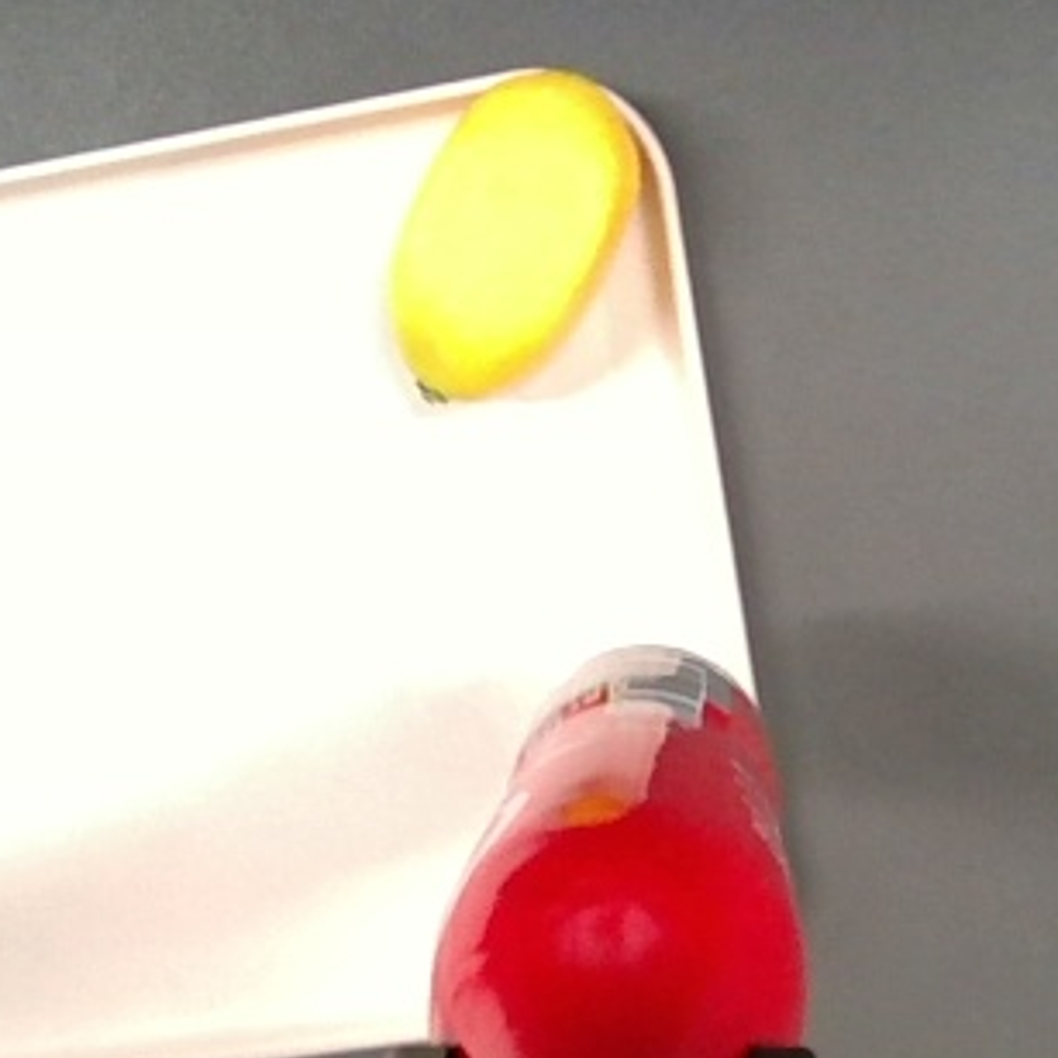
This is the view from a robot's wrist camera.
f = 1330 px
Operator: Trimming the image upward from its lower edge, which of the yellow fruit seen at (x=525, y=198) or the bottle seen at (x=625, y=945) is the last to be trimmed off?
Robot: The yellow fruit
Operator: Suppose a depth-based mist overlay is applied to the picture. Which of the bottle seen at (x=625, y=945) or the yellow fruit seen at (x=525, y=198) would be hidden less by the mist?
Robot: The bottle
